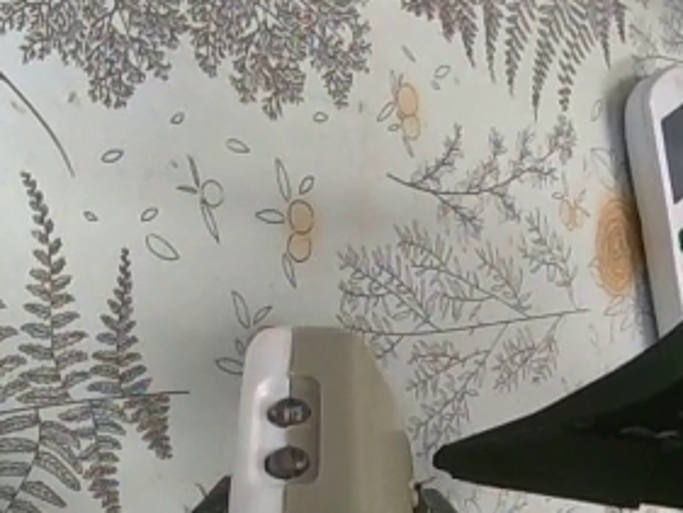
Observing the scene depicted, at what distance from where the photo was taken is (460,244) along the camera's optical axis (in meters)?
0.316

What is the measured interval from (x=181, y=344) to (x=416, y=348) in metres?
0.094

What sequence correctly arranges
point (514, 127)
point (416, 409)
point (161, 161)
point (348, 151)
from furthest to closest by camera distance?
1. point (514, 127)
2. point (416, 409)
3. point (348, 151)
4. point (161, 161)

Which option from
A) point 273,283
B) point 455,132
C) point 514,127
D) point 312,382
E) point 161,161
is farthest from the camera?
point 514,127

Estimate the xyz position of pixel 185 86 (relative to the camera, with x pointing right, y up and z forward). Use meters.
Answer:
(-0.036, 0.039, 0.230)

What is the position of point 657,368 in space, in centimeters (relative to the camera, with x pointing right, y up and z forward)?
(7.4, -2.6, 22.2)

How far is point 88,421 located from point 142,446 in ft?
0.052

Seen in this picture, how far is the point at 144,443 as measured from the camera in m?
0.215

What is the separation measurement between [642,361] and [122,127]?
0.437 feet

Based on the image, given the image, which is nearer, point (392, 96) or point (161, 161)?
point (161, 161)

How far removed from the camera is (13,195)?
0.637ft

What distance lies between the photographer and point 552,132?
0.365 metres

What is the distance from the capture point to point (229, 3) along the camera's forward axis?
24.2cm

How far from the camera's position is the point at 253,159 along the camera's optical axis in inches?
9.70

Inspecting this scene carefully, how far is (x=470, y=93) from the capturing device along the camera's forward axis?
323 mm

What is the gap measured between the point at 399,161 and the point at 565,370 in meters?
0.126

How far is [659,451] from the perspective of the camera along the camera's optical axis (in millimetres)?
235

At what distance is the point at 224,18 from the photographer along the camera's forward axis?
241mm

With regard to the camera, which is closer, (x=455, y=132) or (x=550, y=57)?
(x=455, y=132)

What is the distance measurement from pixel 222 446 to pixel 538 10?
0.211 metres

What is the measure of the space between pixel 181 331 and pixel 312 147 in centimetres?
6.7

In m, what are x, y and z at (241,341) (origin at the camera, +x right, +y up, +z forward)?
(-0.025, -0.022, 0.239)
